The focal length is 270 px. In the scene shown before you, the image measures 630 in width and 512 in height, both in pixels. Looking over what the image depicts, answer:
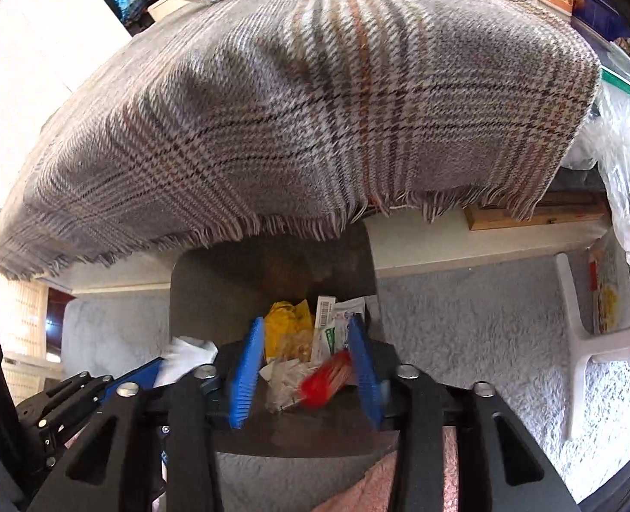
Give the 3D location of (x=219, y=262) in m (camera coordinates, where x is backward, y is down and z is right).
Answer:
(-0.238, 0.006, -0.089)

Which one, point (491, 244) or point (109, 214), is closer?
point (109, 214)

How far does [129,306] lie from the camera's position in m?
0.517

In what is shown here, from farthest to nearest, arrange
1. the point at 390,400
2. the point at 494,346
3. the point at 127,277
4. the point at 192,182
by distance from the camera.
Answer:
the point at 127,277 > the point at 494,346 > the point at 192,182 > the point at 390,400

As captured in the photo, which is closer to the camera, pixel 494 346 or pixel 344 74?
pixel 344 74

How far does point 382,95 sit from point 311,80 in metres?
0.032

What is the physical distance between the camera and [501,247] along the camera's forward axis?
0.354 metres

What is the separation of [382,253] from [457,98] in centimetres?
30.5

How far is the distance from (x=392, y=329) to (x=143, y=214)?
1.181ft

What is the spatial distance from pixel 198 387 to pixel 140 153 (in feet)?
0.426

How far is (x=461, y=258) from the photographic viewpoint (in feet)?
1.195

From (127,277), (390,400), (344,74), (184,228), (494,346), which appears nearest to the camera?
(390,400)

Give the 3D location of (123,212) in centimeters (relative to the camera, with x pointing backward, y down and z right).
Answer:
(-17.2, -3.6, -15.4)

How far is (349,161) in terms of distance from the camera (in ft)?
0.471

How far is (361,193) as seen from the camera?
0.574 ft

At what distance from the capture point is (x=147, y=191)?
0.507ft

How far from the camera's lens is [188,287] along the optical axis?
24.2 centimetres

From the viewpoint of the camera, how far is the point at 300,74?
0.091 m

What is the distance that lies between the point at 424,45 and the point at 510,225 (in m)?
0.390

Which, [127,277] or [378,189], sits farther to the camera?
[127,277]

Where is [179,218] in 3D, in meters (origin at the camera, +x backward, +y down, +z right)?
(-0.193, -0.031, -0.109)

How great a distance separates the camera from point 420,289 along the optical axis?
1.302 feet

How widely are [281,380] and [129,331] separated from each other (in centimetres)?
42.6
